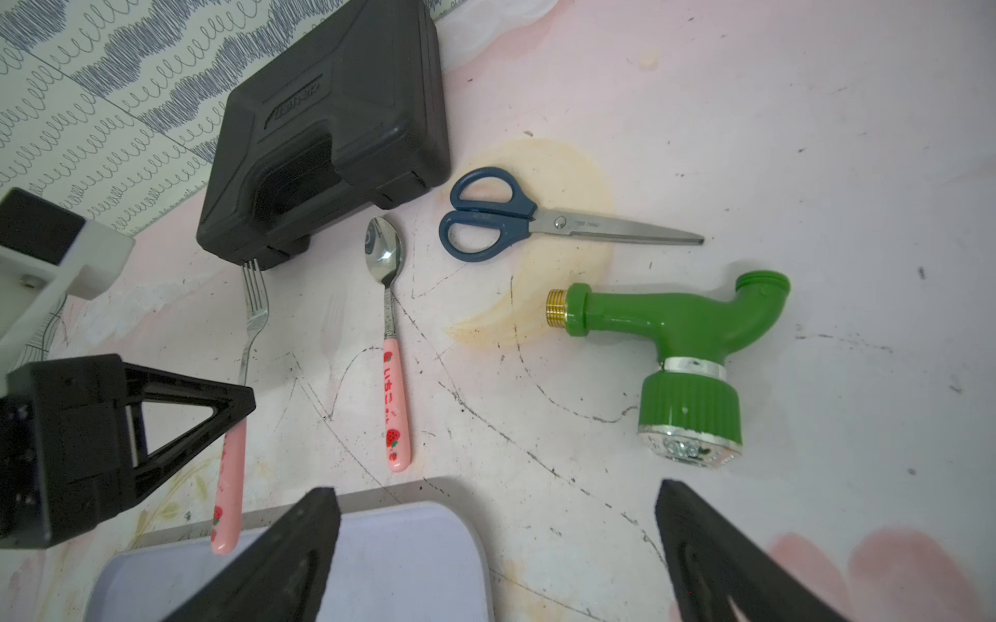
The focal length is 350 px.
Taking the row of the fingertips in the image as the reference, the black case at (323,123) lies above it.
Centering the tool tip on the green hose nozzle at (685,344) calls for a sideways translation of 8.4 centimetres right.
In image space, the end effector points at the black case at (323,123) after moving up.
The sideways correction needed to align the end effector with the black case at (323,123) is 13.4 centimetres left.
